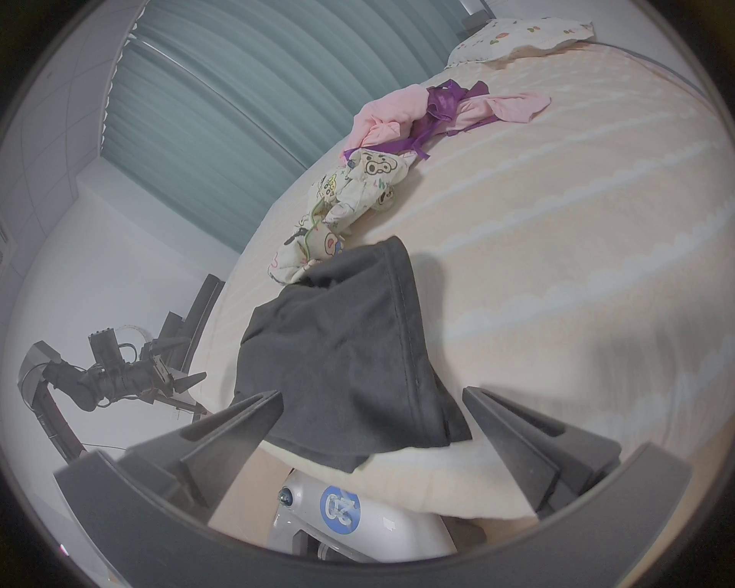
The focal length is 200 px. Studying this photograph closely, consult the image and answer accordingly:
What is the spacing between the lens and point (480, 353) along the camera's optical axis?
10.7 cm

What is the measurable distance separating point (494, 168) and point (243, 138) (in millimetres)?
1970

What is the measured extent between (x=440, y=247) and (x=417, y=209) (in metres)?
0.07

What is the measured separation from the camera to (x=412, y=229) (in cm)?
20.0

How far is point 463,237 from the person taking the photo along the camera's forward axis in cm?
15.3

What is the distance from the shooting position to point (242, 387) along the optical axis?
234mm

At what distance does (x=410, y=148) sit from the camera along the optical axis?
0.887 ft

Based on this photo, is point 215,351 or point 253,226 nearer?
point 215,351

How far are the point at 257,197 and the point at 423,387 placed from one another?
2.26 m

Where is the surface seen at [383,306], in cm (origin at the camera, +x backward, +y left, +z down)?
(-13.2, -1.1, 0.8)

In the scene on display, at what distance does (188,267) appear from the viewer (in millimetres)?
1939

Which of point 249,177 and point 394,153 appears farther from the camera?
point 249,177

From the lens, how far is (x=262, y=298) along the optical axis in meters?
0.41

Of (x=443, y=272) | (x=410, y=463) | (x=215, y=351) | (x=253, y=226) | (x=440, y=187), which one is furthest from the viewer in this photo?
(x=253, y=226)

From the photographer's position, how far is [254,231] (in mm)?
2126

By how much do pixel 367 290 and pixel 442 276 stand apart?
61 mm

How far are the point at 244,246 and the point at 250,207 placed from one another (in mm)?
676

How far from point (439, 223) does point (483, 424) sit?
167mm

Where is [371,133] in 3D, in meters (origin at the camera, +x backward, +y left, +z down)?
(-0.254, -0.006, -0.249)

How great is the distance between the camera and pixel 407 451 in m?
0.10

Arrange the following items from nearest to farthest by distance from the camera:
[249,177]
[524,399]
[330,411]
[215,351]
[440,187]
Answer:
[524,399] < [330,411] < [440,187] < [215,351] < [249,177]

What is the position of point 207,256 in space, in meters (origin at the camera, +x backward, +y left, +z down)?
(-2.035, 1.988, -0.480)

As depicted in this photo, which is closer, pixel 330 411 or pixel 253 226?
pixel 330 411
